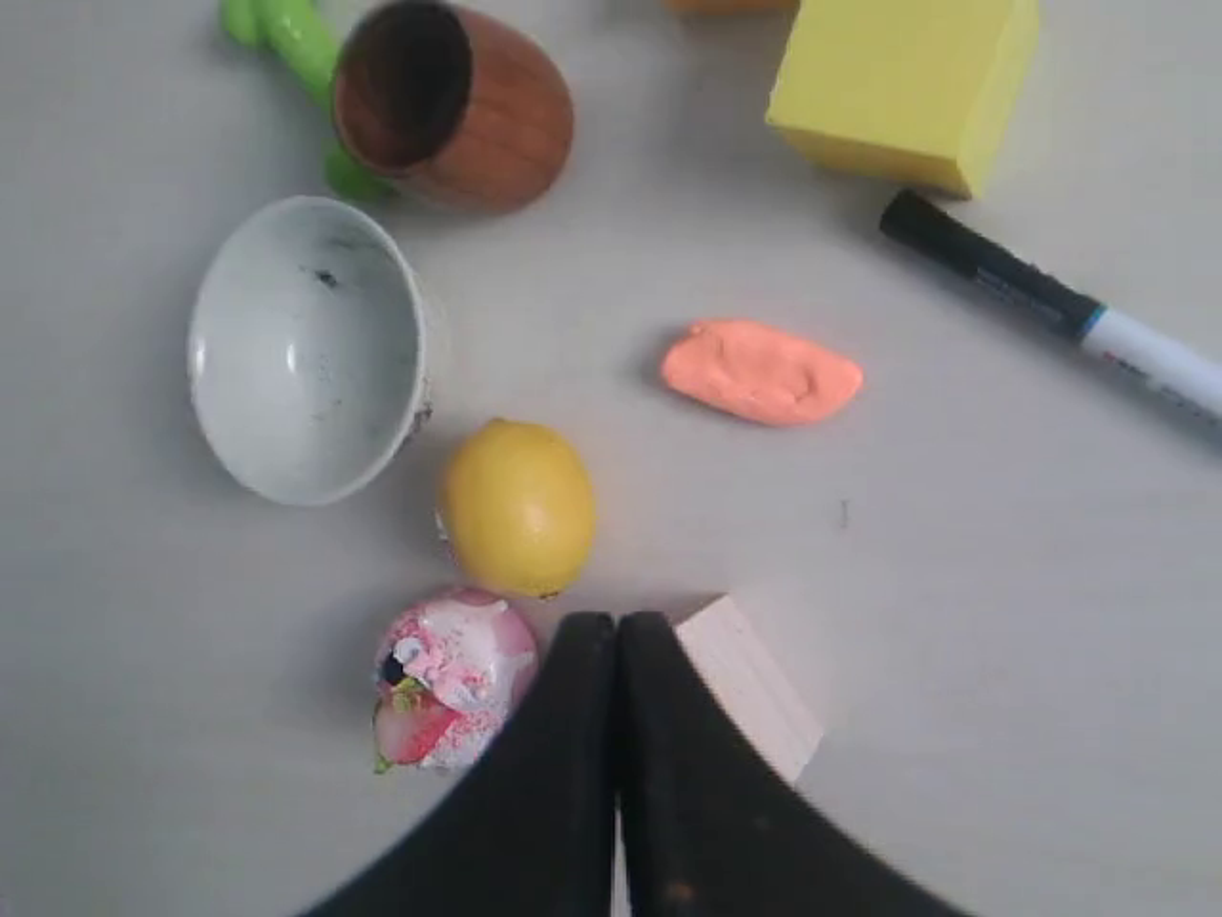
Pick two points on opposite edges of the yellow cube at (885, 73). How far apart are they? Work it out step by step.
Real span ≈ 7.5 cm
Endpoints: (786, 52), (1012, 101)
Span in the image = √((1012 - 786)² + (101 - 52)²) = 231 px
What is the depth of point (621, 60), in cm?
38.4
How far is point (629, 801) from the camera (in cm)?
9.5
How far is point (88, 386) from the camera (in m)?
0.530
